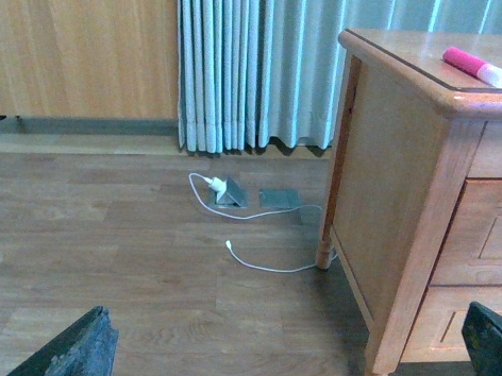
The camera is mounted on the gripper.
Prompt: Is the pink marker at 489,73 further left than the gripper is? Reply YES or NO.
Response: NO.

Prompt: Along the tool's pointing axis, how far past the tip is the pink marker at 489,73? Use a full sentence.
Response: For the fingertips to be even with the pink marker at 489,73, the arm must advance 0.350 meters.

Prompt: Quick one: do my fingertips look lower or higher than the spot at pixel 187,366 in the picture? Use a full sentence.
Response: In the picture, the fingertips appear higher than the spot at pixel 187,366.

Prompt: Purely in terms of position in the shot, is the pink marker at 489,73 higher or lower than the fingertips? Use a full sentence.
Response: In the shot, the pink marker at 489,73 appears higher than the fingertips.

